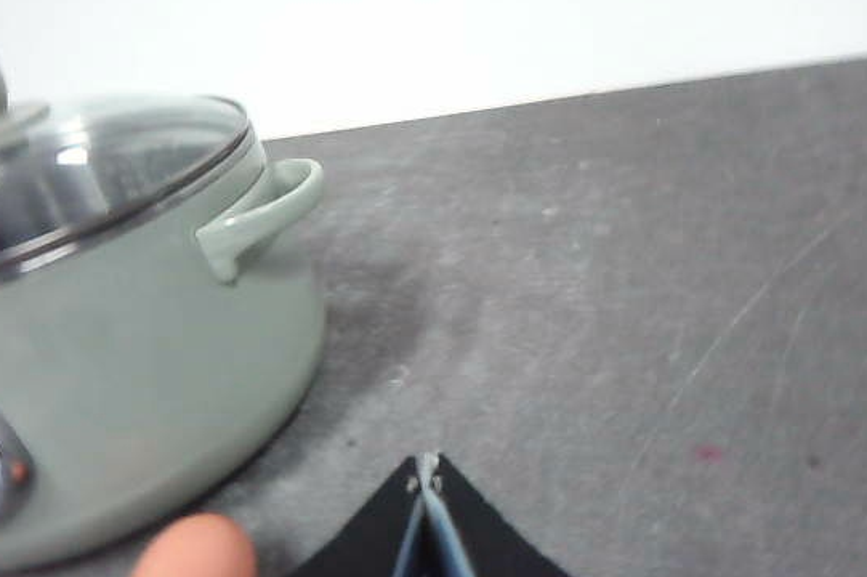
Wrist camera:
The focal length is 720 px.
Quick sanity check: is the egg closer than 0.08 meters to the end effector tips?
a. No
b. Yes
a
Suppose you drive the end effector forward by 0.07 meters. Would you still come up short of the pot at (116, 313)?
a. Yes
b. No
a
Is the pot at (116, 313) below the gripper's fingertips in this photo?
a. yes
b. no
b
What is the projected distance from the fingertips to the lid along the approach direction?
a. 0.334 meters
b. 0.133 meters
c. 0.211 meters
c
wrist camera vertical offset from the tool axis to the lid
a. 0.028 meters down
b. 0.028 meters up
b
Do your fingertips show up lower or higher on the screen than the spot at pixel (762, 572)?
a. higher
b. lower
a
